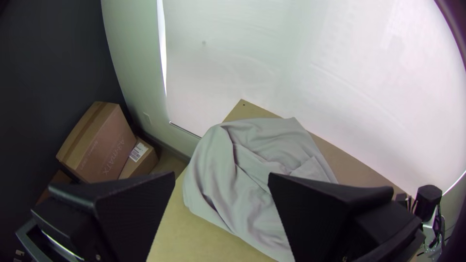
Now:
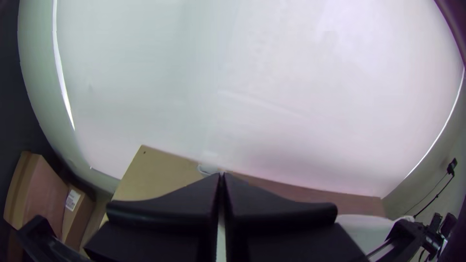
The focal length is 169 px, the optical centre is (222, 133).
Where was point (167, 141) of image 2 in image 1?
[265, 99]
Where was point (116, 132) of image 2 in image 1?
[216, 86]
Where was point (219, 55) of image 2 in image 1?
[321, 35]
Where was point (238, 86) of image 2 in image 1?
[332, 60]
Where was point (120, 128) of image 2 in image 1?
[222, 82]
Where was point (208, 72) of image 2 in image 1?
[312, 46]
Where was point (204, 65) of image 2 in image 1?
[309, 40]
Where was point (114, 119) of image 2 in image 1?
[218, 73]
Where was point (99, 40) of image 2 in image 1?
[216, 5]
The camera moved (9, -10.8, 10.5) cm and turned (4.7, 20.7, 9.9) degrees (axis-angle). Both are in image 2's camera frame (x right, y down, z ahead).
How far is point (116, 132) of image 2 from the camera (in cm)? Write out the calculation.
Match in image 1: (216, 86)
Lens distortion: too large to triangulate
Estimated depth ≈ 51.2 cm
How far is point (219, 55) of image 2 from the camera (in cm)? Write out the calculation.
Match in image 1: (321, 35)
Lens distortion: too large to triangulate
Estimated depth ≈ 32.9 cm
